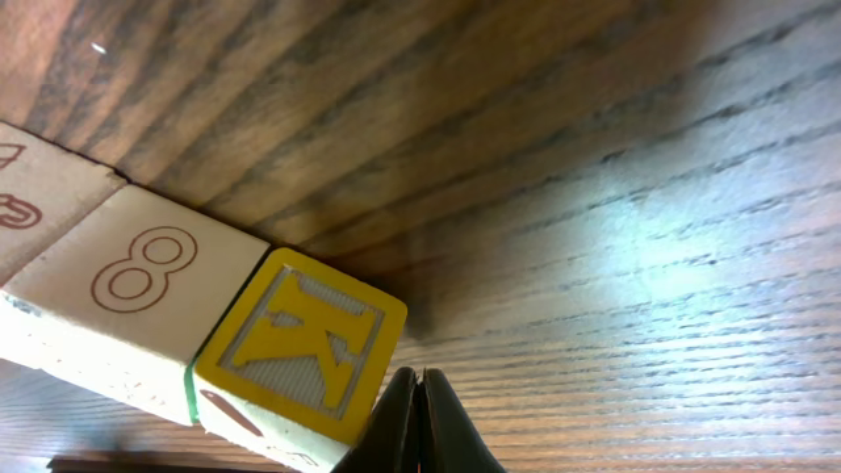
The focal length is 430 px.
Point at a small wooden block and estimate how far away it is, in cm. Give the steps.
Location: (296, 354)
Endpoints: (220, 327), (375, 396)
Size in pixels = sqrt((375 - 220)^2 + (396 - 327)^2) = 170 px
Real size ≈ 2.9 cm
Distance from the camera = focal length * real size / size in pixels = 430 * 2.9 / 170 = 7.3 cm
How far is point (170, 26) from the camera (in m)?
0.060
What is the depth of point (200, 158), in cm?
7.7
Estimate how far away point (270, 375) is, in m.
0.071
